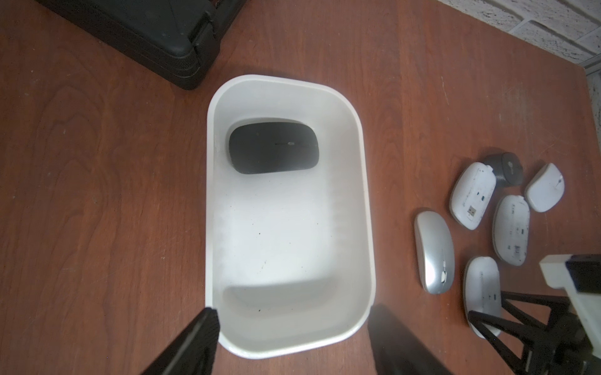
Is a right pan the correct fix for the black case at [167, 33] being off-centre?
no

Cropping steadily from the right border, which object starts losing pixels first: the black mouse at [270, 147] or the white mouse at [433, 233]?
the white mouse

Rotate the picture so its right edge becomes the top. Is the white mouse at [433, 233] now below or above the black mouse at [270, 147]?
above

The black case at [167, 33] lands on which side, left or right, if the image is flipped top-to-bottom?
left

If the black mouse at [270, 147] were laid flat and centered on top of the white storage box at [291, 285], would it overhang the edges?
no

